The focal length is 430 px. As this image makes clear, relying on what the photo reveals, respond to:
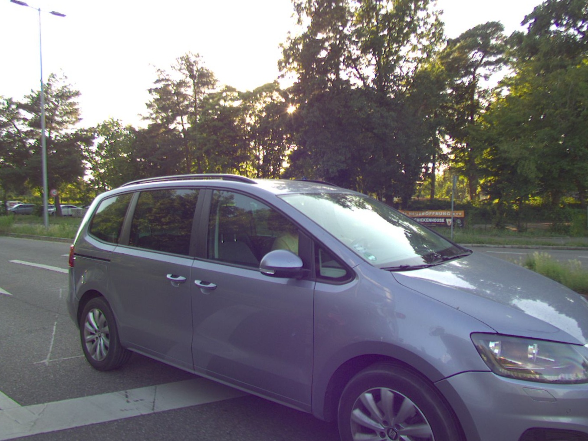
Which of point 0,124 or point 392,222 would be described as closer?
point 392,222

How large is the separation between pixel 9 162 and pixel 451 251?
48.7 meters

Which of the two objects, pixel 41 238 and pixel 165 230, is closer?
pixel 165 230

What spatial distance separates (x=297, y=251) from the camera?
438cm

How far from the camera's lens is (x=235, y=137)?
51682mm

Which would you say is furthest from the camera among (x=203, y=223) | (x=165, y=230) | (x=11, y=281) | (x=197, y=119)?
(x=197, y=119)

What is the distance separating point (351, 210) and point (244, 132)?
170 ft

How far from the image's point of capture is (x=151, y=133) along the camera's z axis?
60098 mm

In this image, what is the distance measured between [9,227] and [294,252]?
21.3m

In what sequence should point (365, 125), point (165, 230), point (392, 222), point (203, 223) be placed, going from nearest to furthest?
point (165, 230)
point (203, 223)
point (392, 222)
point (365, 125)

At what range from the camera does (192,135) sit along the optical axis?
52.1m

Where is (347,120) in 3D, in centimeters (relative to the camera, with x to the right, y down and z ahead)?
(314, -562, 2480)

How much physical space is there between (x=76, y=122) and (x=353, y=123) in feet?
119

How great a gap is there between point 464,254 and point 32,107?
1995 inches

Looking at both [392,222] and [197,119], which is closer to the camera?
[392,222]

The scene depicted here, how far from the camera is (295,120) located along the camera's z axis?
79.4 feet

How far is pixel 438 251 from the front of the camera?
11.3 ft

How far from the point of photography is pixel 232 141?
169 feet

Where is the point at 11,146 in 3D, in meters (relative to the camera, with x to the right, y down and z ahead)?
(-31.07, -7.87, 47.06)

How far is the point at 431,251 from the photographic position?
10.3ft

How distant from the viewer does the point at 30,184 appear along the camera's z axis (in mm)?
42636

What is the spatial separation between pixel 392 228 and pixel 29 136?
49.2m

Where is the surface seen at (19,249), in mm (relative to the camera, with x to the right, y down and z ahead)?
(-9180, 945, 14414)
